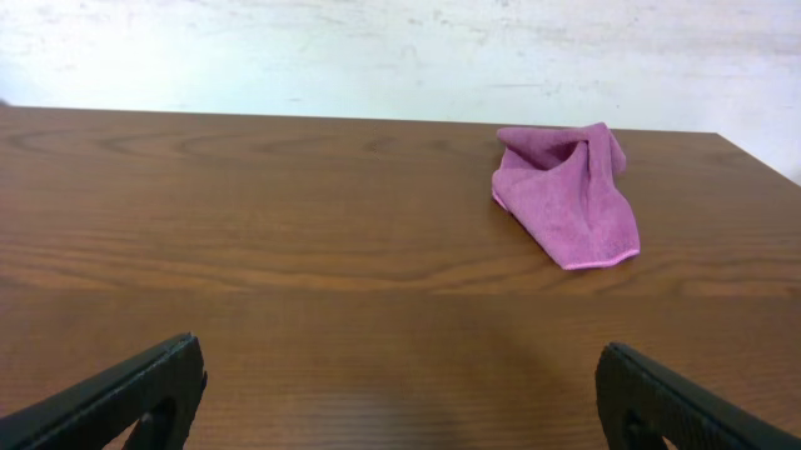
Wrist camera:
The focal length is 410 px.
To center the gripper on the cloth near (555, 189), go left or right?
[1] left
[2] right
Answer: [2]
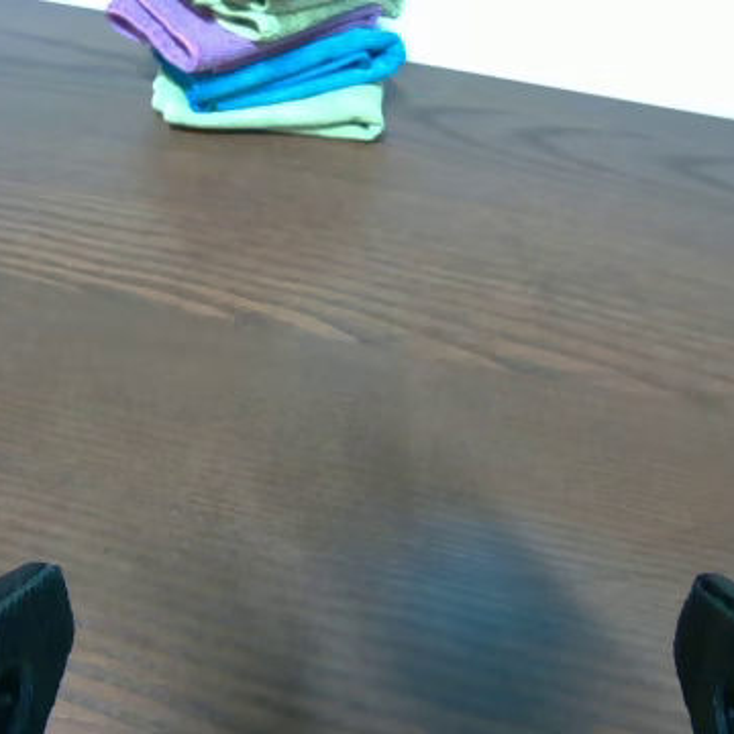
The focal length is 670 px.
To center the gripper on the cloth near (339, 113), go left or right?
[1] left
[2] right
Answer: [1]
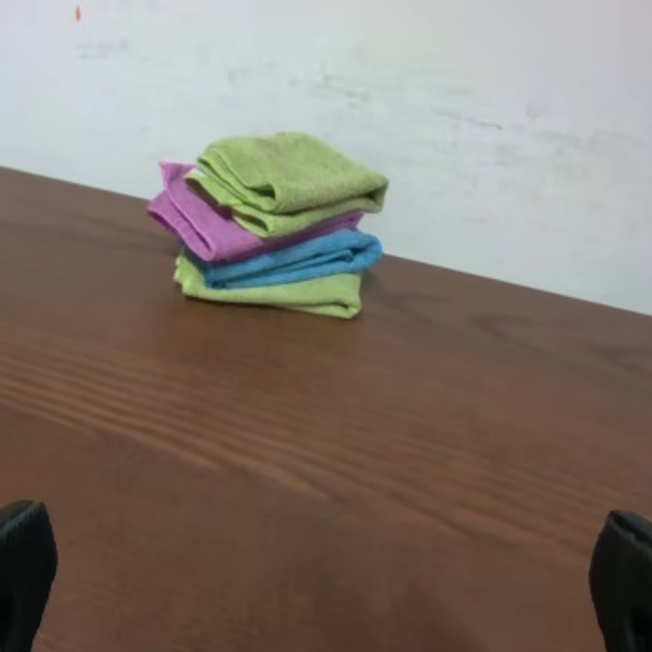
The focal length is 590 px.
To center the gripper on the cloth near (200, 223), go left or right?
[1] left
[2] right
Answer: [1]
